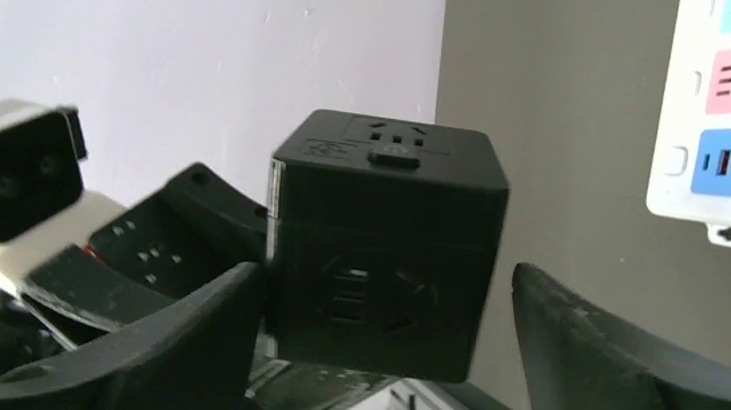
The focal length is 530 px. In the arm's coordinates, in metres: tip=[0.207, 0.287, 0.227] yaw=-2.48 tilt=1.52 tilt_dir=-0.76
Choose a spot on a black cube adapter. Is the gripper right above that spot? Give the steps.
Black cube adapter: pixel (388, 206)
Where the gripper would land: right of the picture
Error right in the picture ≈ 0.029 m (as if seen from straight overhead; perspective puts the point's pixel left of the landing spot)
Error up in the picture ≈ 0.005 m
Picture right, in the arm's axes = (cos(yaw), sin(yaw)) = (cos(-2.48), sin(-2.48)) = (-0.789, -0.614)
Picture up, in the arm's axes = (-sin(yaw), cos(yaw)) = (0.614, -0.789)
Move = error right × picture right + error up × picture up = 0.029 × (-0.789, -0.614) + 0.005 × (0.614, -0.789) = (-0.020, -0.022) m
Target = tip + move = (0.207, 0.287) + (-0.020, -0.022) = (0.187, 0.265) m
Length of the move = √((-0.020)² + (-0.022)²) = 0.030 m
Lined up (within 0.02 m)? 0.030 ≥ 0.02, so no
